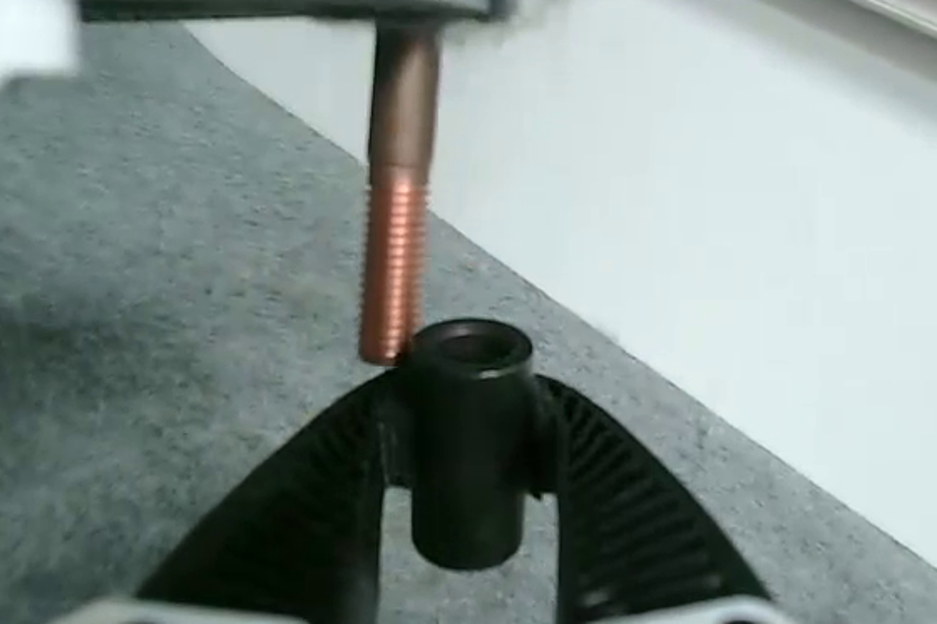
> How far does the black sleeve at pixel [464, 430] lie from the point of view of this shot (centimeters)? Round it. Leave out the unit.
11
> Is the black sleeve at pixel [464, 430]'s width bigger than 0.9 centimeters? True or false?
True
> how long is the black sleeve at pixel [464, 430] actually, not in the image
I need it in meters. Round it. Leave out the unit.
0.04
